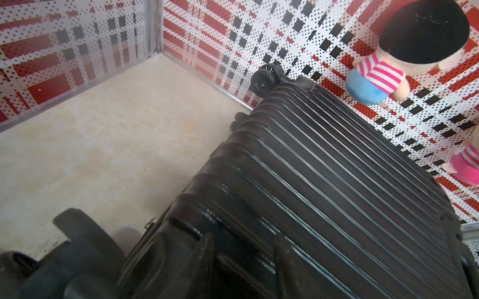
Input: Work out how much the end effector should move sideways and vertically to point at the plush doll at [424, 35]. A rough figure will do.
Output: Move 291 millimetres to the right and 117 millimetres up.
Input: Would the hand remain short of the plush doll at [424, 35] following a 390 millimetres forward move along its axis?
Output: no
